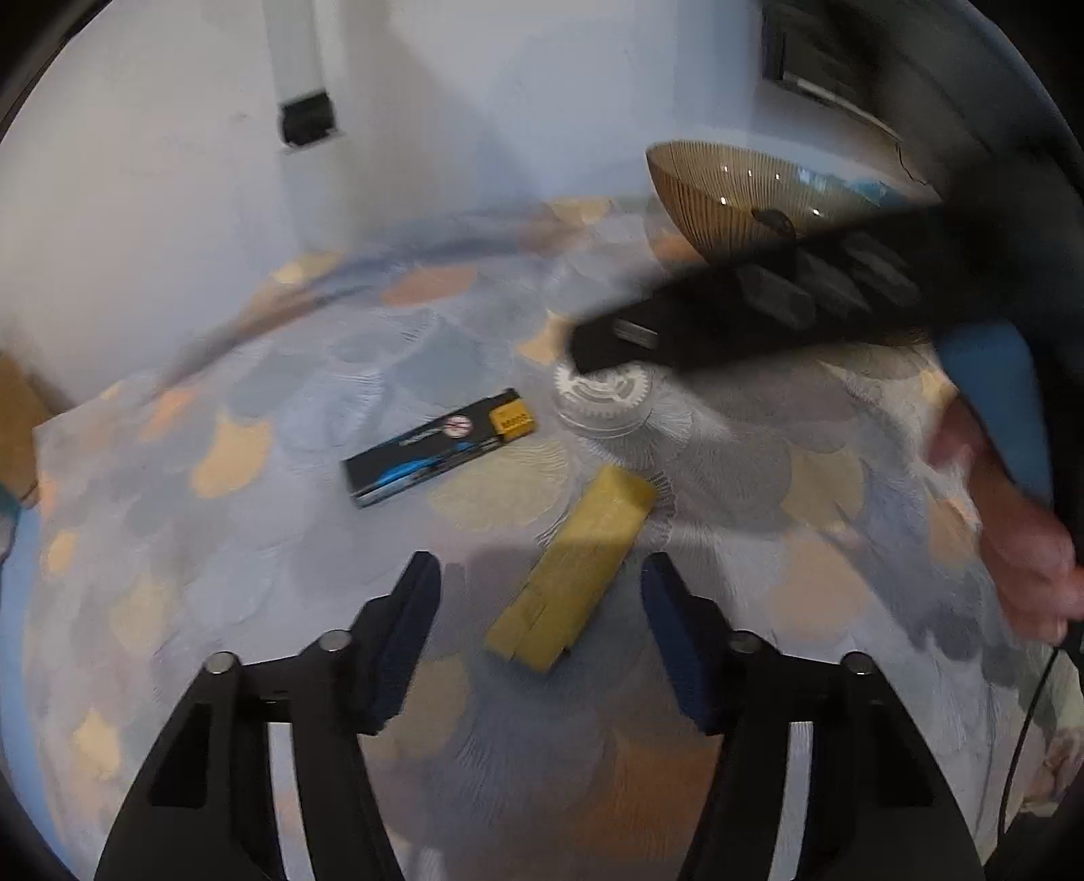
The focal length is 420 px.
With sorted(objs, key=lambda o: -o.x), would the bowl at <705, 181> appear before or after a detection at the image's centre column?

before

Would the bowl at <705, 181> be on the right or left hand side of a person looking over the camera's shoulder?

right

